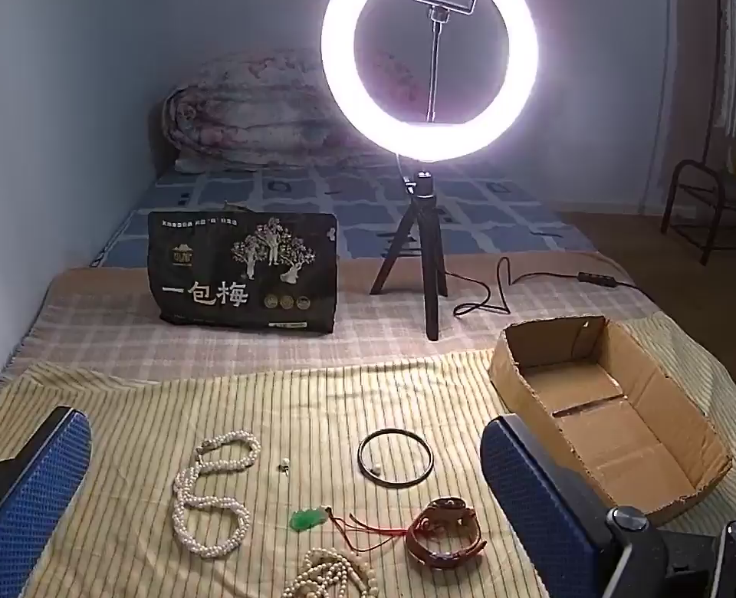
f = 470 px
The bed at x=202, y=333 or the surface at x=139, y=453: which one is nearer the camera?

the surface at x=139, y=453

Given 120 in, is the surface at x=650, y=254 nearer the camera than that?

Yes

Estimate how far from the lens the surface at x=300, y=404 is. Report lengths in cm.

Maybe 48 cm.

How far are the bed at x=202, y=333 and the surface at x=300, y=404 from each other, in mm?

Around 177 mm.

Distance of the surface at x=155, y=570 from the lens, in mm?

About 295 mm from the camera.

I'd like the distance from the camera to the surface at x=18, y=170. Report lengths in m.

Somewhere near 0.50 m.

